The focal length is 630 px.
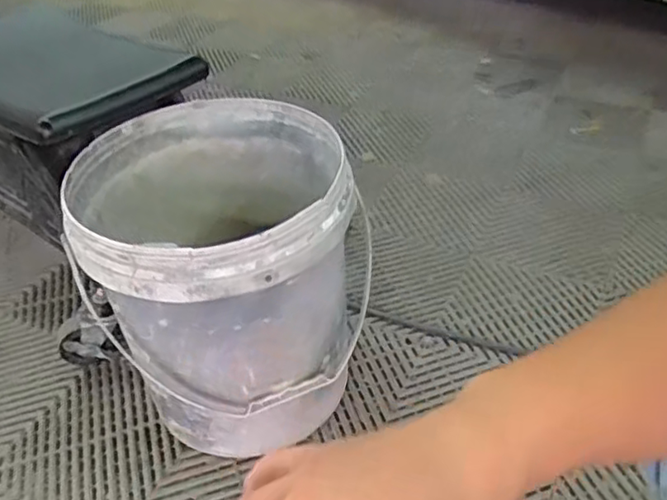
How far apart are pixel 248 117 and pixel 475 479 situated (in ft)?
1.92

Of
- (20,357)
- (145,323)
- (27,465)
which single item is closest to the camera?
(145,323)

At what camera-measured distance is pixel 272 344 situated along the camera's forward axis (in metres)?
0.64

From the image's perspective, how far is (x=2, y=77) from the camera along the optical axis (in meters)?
0.94

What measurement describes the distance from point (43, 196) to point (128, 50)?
26.6cm

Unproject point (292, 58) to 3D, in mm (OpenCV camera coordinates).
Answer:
(-102, -482, 1597)

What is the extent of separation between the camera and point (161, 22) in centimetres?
174.6

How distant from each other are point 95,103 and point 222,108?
149 millimetres

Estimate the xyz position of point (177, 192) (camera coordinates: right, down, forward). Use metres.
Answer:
(-0.197, -0.072, 0.807)

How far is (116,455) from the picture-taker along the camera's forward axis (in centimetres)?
75.8

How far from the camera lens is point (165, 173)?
30.85 inches

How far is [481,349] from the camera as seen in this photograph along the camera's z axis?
840 millimetres

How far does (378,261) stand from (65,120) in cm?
49.8

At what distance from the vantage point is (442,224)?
1060 millimetres

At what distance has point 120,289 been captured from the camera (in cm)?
55.8

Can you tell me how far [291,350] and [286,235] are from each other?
164mm

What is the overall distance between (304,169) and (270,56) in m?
0.97

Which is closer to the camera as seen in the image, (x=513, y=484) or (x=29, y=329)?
(x=513, y=484)

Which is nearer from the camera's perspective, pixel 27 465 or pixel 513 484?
pixel 513 484

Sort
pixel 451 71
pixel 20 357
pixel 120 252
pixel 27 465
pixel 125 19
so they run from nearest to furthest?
pixel 120 252, pixel 27 465, pixel 20 357, pixel 451 71, pixel 125 19

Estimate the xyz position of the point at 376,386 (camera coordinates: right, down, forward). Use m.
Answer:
(0.055, 0.177, 0.819)

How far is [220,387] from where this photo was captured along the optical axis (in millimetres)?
642

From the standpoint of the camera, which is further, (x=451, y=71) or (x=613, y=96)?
(x=451, y=71)
